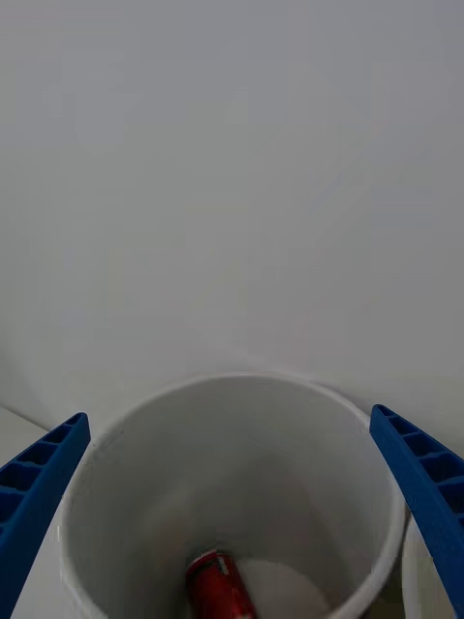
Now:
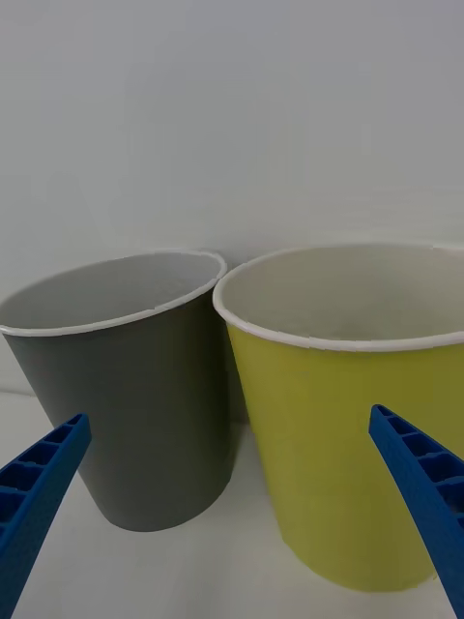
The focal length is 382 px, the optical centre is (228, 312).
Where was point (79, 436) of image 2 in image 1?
on the gripper
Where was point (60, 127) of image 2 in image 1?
[170, 200]
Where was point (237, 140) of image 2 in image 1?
[440, 270]
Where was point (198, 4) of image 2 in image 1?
[421, 55]
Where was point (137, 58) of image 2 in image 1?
[295, 128]
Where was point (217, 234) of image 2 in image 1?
[373, 379]
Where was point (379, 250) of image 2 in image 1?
out of view
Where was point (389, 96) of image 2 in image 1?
out of view
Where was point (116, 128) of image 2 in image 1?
[247, 215]
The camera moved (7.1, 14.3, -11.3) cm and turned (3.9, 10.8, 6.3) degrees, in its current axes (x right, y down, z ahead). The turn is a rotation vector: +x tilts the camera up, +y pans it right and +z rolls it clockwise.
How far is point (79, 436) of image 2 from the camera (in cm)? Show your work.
In image 1: it moves with the camera, so can't triangulate
Depth by eye ≈ 13.5 cm
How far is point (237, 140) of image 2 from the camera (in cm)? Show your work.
In image 1: (440, 270)
Lens distortion: small
With the camera's turn undone = (440, 270) rotated by (-3.9, -10.8, -6.3) degrees = (349, 281)
Shift in y = 281 - 140 = 141 px
Pixels from centre = 281 - 312 = -31 px
Depth = (focal length * move down - pixels from centre * move ahead) / shift = (382 * 14.3 - (-31) * (-11.3)) / 141 = (5462.6 - 350.3) / 141 = 5112.3 / 141 = 36.3 cm
